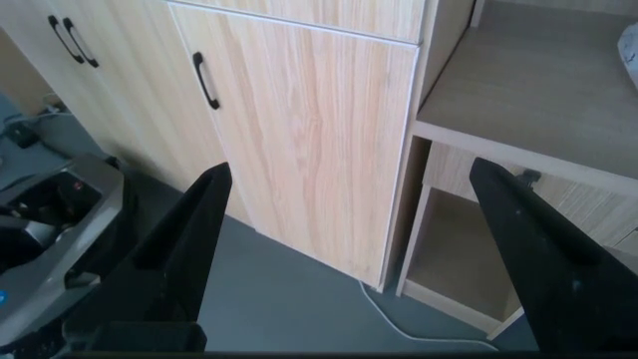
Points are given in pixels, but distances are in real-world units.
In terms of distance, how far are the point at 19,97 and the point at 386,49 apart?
1938mm

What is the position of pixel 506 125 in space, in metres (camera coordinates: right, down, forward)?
(0.265, -0.086, 0.461)

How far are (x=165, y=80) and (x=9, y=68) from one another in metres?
1.396

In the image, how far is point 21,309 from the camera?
77.7 cm

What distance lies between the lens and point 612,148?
42.4 centimetres

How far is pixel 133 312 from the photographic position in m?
0.072

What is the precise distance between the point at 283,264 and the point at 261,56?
2.401 ft

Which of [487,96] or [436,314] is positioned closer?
[487,96]

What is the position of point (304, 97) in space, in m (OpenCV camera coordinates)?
(-0.026, -0.147, 0.543)

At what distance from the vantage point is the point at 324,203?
29.46 inches

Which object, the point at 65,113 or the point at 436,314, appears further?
the point at 65,113

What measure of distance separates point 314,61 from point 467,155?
0.268 m

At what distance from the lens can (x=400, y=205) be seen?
65.4 centimetres

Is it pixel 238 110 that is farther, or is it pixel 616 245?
pixel 238 110

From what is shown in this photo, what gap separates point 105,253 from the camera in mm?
994

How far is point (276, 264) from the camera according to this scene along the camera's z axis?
1084 millimetres

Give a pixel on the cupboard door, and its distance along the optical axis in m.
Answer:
(310, 130), 0.594 m

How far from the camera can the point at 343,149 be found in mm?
589
